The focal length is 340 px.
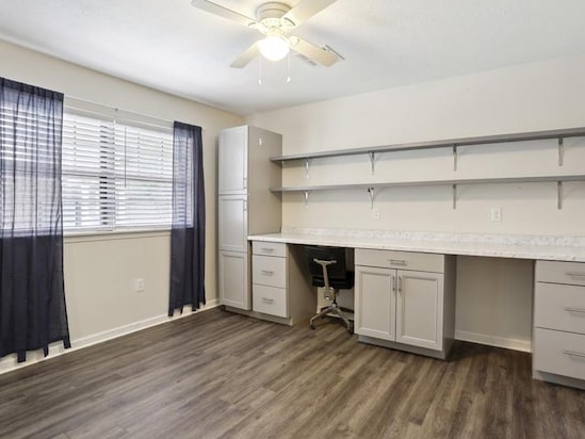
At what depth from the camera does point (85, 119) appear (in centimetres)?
298

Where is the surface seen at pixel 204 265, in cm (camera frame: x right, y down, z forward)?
(-99, 52, 391)

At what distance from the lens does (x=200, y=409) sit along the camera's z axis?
206 centimetres

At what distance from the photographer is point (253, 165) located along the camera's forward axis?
3.75 m

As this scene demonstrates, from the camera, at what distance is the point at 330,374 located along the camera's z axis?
2.43m

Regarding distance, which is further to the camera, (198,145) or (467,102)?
(198,145)

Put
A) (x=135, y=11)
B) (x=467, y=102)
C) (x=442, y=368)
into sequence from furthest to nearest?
(x=467, y=102) > (x=442, y=368) > (x=135, y=11)

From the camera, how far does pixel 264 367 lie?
2570mm

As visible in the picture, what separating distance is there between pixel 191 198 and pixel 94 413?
7.17 ft

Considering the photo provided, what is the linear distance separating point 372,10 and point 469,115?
4.85 ft

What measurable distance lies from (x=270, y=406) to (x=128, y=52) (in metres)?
2.71

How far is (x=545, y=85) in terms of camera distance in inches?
104

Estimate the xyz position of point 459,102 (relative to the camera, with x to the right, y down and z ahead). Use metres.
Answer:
(1.51, -1.05, 3.01)

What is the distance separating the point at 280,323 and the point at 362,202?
4.93ft

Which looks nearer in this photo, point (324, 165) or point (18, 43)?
point (18, 43)

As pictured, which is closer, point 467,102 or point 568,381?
point 568,381

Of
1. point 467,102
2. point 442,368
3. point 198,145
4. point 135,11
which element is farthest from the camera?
point 198,145

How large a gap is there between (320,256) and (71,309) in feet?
7.01

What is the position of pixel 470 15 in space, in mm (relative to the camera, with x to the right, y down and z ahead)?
(1096, -1255, 2047)

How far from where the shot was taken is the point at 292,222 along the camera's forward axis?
4079mm

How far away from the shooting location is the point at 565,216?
2.57 m

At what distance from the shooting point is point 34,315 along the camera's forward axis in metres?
2.64

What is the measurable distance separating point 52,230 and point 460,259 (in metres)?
3.38
